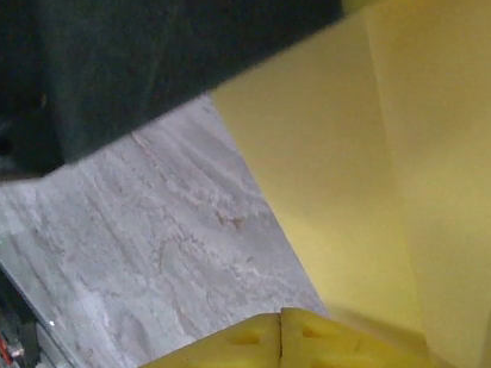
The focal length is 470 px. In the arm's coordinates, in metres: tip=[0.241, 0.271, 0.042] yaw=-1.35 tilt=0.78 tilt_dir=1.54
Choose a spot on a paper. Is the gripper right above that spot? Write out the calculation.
Paper: pixel (465, 160)
Where the gripper would land: (360, 281)
Offset right in the image: about 0.023 m
Offset up in the image: about 0.035 m
Image right, in the arm's axes = (cos(yaw), sin(yaw)) = (cos(-1.35), sin(-1.35)) = (0.219, -0.976)
Image up, in the arm's axes = (-sin(yaw), cos(yaw)) = (0.976, 0.219)
Move = offset right * image right + offset up * image up = 0.023 * (0.219, -0.976) + 0.035 * (0.976, 0.219) = (0.039, -0.015) m
New position = tip + move = (0.241, 0.271) + (0.039, -0.015) = (0.280, 0.256) m
Length of the move = sqrt(0.039^2 + (-0.015)^2) = 0.042 m
Lined up (within 0.02 m)? 0.042 >= 0.02, so no
